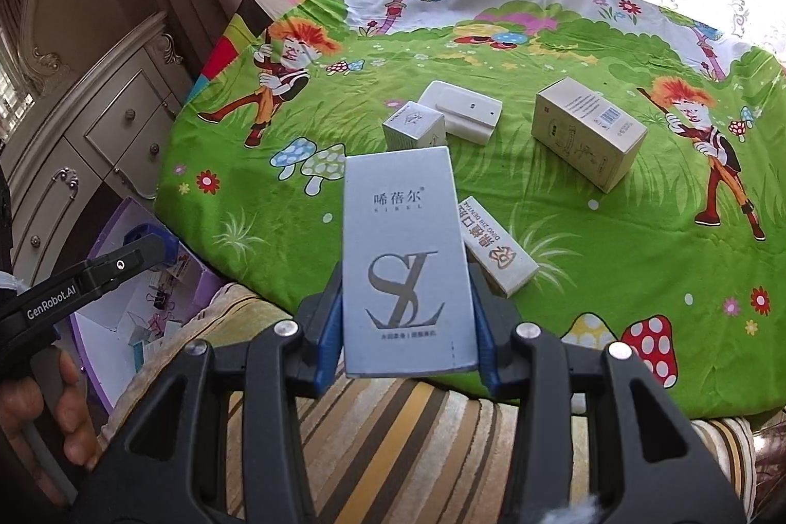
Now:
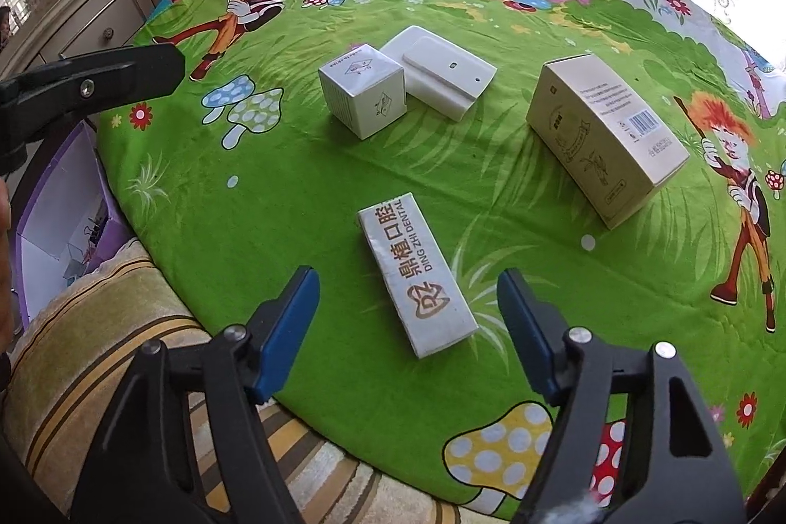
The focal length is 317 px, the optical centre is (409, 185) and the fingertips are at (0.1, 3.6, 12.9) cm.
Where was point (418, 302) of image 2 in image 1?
[497, 259]
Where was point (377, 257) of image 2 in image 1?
[462, 239]
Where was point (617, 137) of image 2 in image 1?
[594, 130]
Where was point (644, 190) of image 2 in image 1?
[619, 159]
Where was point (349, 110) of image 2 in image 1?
[413, 150]
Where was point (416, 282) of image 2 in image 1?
[493, 248]
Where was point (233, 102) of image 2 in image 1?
[301, 160]
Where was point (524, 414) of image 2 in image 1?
[584, 323]
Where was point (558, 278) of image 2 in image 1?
[579, 231]
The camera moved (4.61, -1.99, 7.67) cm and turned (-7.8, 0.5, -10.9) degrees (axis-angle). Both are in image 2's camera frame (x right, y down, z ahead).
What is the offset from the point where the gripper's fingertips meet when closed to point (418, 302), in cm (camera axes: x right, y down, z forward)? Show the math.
In image 1: (497, 259)
Lens distortion: small
With the camera's turn undone = (497, 259) rotated by (7.8, -0.5, 10.9) degrees = (481, 229)
Shift in y = 229 - 302 = -73 px
Pixels from centre = 229 - 185 = 44 px
Depth = (focal length * move down - pixels from centre * move ahead) / shift = (317 * (-1.99) - 44 * 7.67) / (-73) = (-630.83 - 337.48) / (-73) = -968.31 / (-73) = 13.3 cm
Right of the camera: about 0.4 cm
Down from the camera: about 5.2 cm
Offset = (right, down, depth) - fingertips = (0.4, 5.2, 13.3) - (0.1, 3.6, 12.9) = (0.3, 1.6, 0.4) cm
Between the fingers? maybe
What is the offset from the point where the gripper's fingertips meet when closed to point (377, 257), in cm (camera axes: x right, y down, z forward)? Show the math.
In image 1: (462, 239)
Lens distortion: small
With the camera's turn undone = (462, 239) rotated by (7.8, -0.5, 10.9) degrees = (451, 204)
Shift in x = 451 - 377 = 74 px
Pixels from centre = 451 - 409 = 42 px
Depth = (focal length * move right - pixels from centre * move ahead) / shift = (317 * 4.61 - 42 * 7.67) / 74 = (1461.37 - 322.14) / 74 = 1139.23 / 74 = 15.4 cm
Right of the camera = (x - centre x) * depth / focal length = (377 - 409) * 15.4 / 317 = -1.6 cm
Down from the camera = (y - centre y) * depth / focal length = (257 - 185) * 15.4 / 317 = 3.5 cm
Offset = (right, down, depth) - fingertips = (-1.6, 3.5, 15.4) - (0.1, 3.6, 12.9) = (-1.7, -0.1, 2.5) cm
Between the fingers? no
